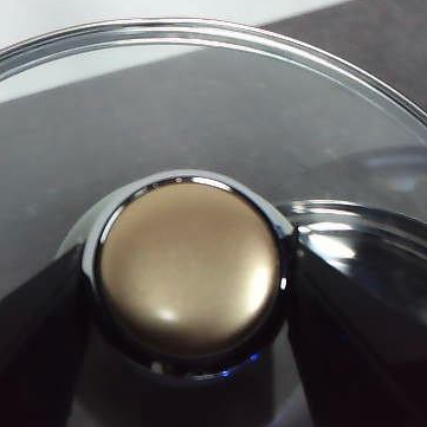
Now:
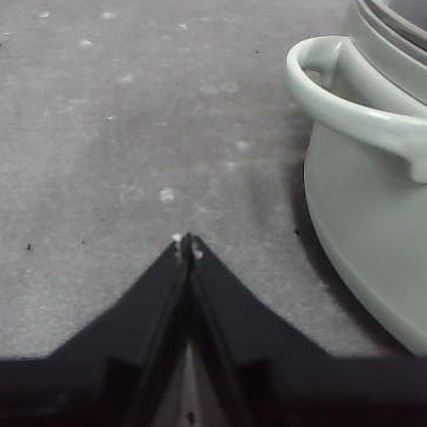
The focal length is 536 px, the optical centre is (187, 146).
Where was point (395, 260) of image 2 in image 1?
out of view
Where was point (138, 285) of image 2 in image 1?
on the gripper
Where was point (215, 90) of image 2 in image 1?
hidden
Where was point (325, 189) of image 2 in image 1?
out of view
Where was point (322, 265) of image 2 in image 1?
out of view
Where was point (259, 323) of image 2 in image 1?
on the gripper
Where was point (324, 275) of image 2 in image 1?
out of view
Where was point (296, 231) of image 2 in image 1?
out of view
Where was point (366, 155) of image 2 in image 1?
out of view
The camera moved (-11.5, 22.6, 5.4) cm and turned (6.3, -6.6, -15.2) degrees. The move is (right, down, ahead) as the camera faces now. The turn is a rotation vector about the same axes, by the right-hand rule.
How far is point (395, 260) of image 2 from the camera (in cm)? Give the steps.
Same point in image 1: out of view, so can't triangulate
Estimated depth ≈ 21.0 cm
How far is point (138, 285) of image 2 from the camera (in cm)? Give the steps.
Same point in image 1: it moves with the camera, so can't triangulate
Estimated depth ≈ 10.2 cm
